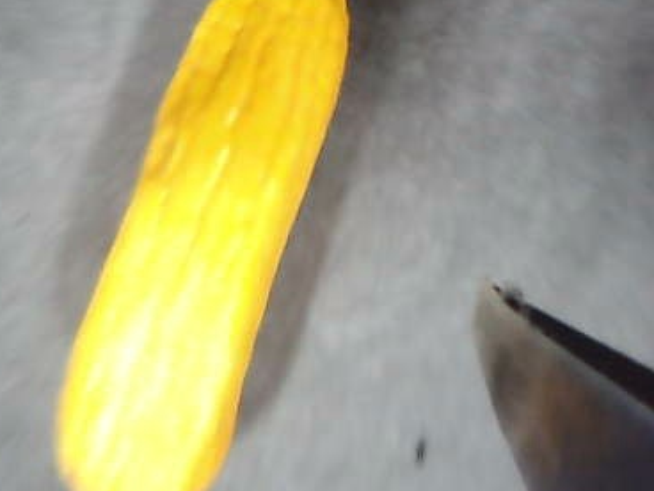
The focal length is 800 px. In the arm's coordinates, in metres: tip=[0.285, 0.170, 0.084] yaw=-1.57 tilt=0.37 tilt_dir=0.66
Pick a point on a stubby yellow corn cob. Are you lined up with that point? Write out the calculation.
Stubby yellow corn cob: at (167, 335)
Where the gripper would land: (253, 255)
Gap right in the picture ≈ -0.017 m
Gap up in the picture ≈ -0.017 m
Picture right, in the arm's axes = (cos(yaw), sin(yaw)) = (cos(-1.57), sin(-1.57)) = (0.001, -1.000)
Picture up, in the arm's axes = (-sin(yaw), cos(yaw)) = (1.000, 0.001)
Move = gap right * picture right + gap up * picture up = -0.017 * (0.001, -1.000) + (-0.017) * (1.000, 0.001) = (-0.017, 0.017) m
New position = tip + move = (0.285, 0.170) + (-0.017, 0.017) = (0.268, 0.187) m
Distance to move = sqrt((-0.017)^2 + 0.017^2) = 0.024 m
Lined up (within 0.02 m)? 0.024 >= 0.02, so no
